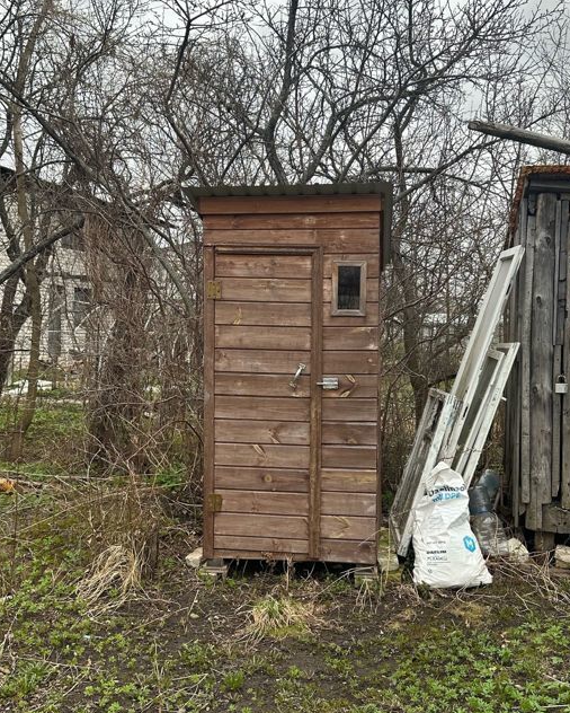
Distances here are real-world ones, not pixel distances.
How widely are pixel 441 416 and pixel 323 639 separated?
1980mm

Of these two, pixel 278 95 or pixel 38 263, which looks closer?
pixel 278 95

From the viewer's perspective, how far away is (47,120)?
7.62m

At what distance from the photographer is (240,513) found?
502cm

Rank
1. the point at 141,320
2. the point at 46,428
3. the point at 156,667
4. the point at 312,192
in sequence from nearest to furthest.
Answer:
1. the point at 156,667
2. the point at 312,192
3. the point at 141,320
4. the point at 46,428

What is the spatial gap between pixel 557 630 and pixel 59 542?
3983mm

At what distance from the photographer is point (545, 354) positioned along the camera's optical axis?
17.3 feet

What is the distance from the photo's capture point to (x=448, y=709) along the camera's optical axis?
11.1 ft

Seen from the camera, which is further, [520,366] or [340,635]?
[520,366]

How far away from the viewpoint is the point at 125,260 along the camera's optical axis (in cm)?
698

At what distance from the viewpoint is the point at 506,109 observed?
8.88 meters

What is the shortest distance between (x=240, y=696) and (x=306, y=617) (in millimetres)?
939

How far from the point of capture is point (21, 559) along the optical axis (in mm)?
5561

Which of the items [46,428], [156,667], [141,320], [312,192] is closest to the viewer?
[156,667]

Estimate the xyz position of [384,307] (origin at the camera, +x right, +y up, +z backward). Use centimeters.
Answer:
(121, 60, -805)

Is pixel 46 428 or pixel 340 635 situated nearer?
pixel 340 635

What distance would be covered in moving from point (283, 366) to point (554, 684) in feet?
8.47

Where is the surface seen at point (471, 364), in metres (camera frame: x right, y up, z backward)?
(1.60, -0.07, -5.69)

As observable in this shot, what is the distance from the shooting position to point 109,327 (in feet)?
22.8

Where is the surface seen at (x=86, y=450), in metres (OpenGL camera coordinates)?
(-1.83, -0.86, -6.32)

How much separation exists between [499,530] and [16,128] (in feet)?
28.1

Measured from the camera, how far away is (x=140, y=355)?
6624 millimetres

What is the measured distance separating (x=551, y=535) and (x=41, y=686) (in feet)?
12.5
